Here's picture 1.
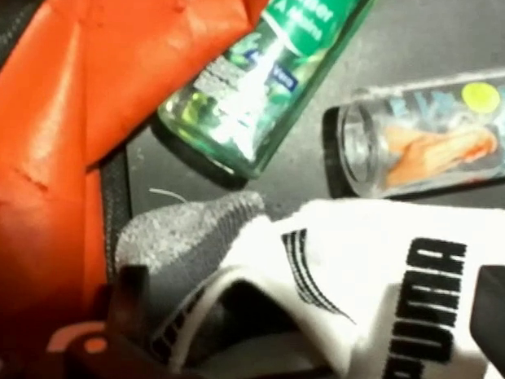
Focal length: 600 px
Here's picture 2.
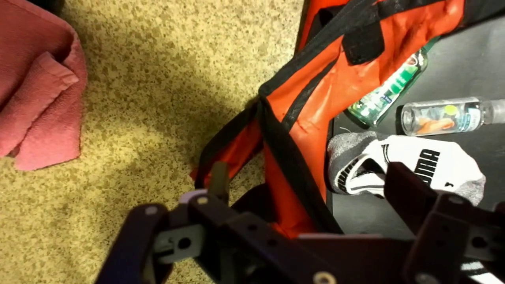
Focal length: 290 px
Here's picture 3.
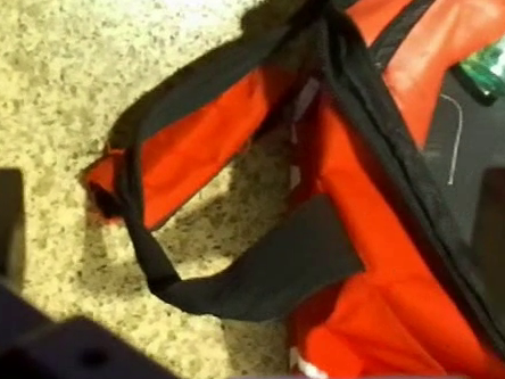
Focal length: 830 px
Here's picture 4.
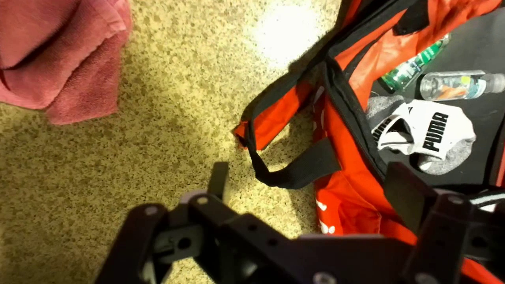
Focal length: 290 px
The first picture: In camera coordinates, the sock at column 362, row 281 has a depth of 19.6 centimetres.
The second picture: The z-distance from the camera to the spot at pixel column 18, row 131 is 30.1 centimetres.
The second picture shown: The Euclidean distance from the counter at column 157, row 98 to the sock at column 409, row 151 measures 28.7 centimetres.
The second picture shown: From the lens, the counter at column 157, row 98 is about 33.7 centimetres away.
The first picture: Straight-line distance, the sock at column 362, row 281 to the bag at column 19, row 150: 11.3 centimetres.
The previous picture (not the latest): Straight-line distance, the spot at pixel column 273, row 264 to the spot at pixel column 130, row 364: 24.2 centimetres.
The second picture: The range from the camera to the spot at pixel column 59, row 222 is 36.1 centimetres.
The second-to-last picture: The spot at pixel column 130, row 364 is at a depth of 9.1 centimetres.
